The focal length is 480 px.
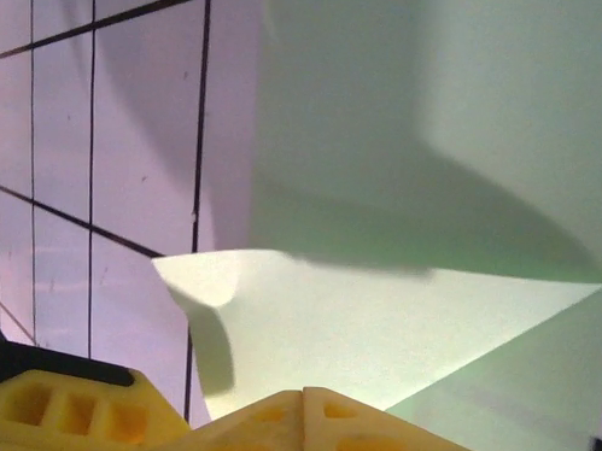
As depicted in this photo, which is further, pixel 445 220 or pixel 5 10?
pixel 5 10

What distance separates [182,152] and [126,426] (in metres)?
0.100

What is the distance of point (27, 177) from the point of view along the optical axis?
0.324 metres

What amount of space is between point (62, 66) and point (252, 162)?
0.180 meters

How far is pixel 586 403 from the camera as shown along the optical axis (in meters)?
0.087

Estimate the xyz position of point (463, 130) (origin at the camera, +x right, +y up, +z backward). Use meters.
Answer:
(0.034, 0.020, -0.102)

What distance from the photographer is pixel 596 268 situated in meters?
0.085

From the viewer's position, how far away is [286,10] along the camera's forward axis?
5.42 inches

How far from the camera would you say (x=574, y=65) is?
0.284ft

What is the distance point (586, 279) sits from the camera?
86 millimetres

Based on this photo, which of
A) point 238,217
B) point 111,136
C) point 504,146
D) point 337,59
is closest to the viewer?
point 504,146

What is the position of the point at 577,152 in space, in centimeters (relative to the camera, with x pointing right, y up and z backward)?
(5.0, 1.3, -8.7)

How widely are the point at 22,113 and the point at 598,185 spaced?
34.8 cm

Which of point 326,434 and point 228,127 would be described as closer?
point 326,434

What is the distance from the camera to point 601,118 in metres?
0.084

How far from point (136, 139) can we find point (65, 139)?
0.290ft

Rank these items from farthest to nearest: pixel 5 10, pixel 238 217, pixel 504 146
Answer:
1. pixel 5 10
2. pixel 238 217
3. pixel 504 146

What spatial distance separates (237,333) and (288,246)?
43 mm

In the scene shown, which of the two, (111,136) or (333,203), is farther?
(111,136)

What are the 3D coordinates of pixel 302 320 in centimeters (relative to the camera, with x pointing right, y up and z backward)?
(0.0, -2.8, -14.0)

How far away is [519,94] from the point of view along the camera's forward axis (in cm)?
9.4

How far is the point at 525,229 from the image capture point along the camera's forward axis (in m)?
0.094

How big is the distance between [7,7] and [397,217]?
355 mm
